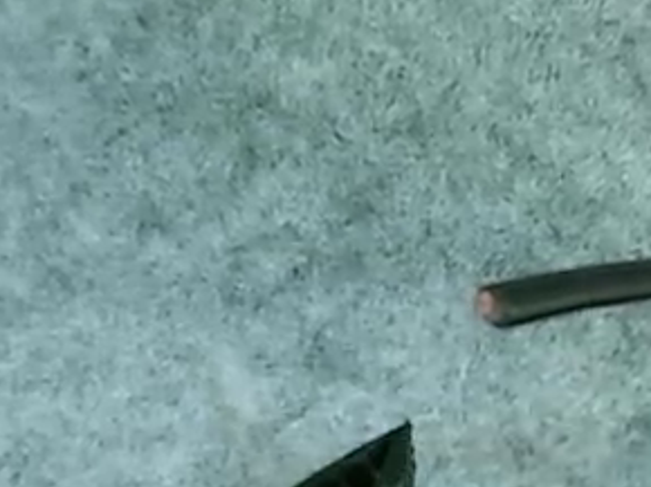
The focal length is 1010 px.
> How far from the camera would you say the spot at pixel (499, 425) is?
13.6 cm
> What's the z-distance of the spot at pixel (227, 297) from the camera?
13.6 cm
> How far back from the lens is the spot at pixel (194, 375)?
13.6 cm
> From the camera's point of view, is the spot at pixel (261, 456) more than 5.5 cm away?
yes
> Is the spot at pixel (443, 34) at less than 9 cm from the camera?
no
